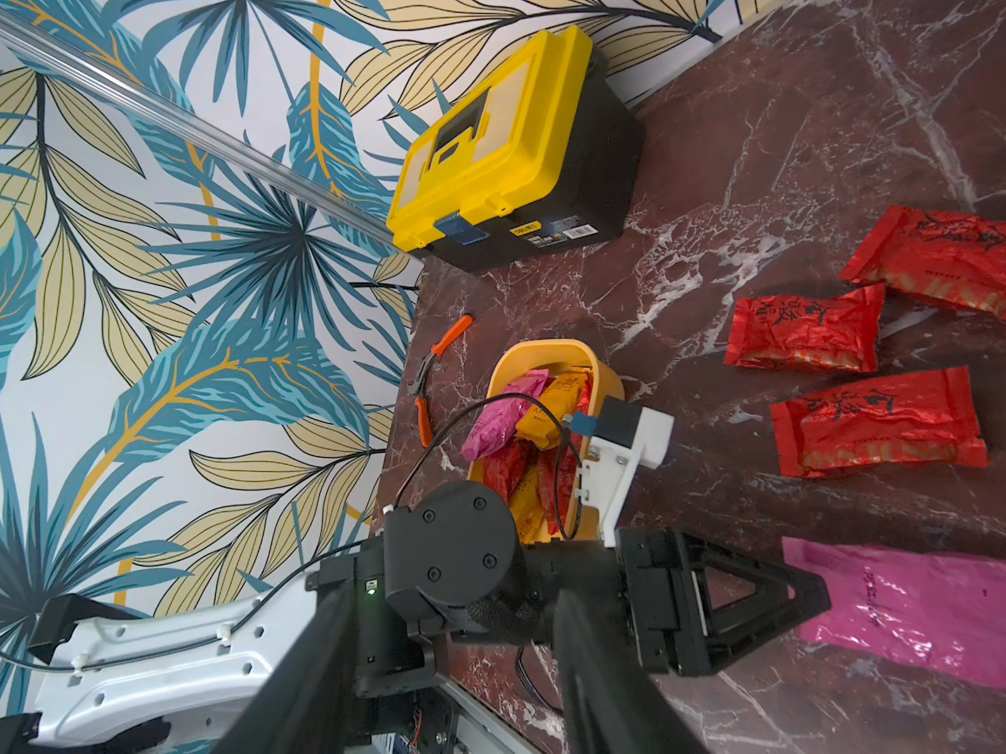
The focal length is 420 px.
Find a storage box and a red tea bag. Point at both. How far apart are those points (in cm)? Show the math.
Storage box: at (516, 181), depth ≈ 44.4 cm
Red tea bag: at (906, 417), depth ≈ 25.7 cm
Difference in the image plane ≈ 29.7 cm
Depth difference = 44.4 − 25.7 = 18.7 cm
Total distance = √(difference in the image plane² + depth difference²) = √(29.7² + 18.7²) = 35.1 cm
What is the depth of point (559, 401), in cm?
45.2
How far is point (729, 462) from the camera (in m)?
0.35
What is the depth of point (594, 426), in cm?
29.0
